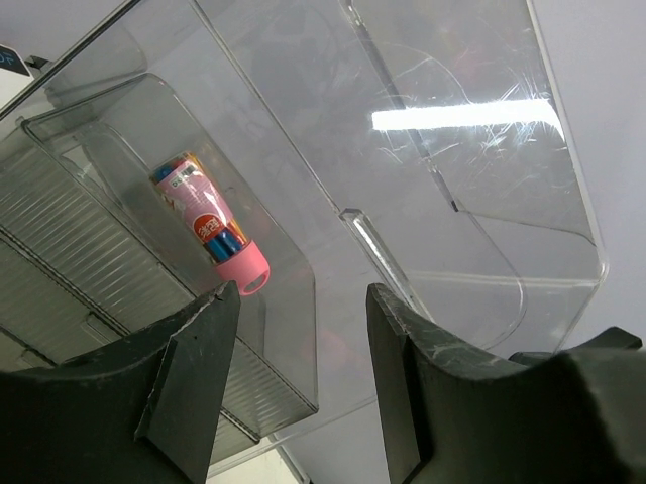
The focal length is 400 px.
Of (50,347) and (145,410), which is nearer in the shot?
(145,410)

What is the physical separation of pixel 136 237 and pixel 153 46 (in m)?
0.241

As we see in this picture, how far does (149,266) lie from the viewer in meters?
0.217

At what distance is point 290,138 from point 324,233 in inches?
4.96

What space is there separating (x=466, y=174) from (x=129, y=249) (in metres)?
0.399

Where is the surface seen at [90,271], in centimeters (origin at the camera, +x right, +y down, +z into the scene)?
(-12.4, 1.4, 21.7)

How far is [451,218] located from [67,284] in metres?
0.414

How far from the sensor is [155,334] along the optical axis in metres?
0.093

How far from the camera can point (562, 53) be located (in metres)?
0.422

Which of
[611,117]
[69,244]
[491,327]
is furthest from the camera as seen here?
[491,327]

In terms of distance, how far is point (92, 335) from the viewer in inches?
9.53

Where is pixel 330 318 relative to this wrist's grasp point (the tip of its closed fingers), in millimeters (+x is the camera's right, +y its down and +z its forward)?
(26, 80, 384)

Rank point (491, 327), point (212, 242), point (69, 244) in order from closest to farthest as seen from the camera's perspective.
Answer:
point (69, 244) → point (212, 242) → point (491, 327)

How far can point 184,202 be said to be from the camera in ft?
1.058

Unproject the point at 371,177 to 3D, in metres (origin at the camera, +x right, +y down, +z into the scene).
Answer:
(0.070, -0.085, 0.494)

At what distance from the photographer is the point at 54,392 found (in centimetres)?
4.7

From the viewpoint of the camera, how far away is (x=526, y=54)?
0.437 meters

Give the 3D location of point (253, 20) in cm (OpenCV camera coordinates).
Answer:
(-6.5, -23.7, 41.3)

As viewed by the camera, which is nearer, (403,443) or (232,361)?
(403,443)

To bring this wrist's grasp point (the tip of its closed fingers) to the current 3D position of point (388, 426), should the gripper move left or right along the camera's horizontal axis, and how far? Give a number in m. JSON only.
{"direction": "right", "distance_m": 0.024}

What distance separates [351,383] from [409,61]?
0.422m

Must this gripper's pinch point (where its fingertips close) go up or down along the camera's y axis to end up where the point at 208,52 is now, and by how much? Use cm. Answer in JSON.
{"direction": "up", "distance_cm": 20.8}

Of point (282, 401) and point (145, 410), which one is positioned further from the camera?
point (282, 401)

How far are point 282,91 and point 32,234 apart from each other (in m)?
0.329

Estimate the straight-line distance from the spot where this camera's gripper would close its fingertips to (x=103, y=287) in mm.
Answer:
135

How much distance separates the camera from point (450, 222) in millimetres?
493

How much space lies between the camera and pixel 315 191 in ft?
1.651
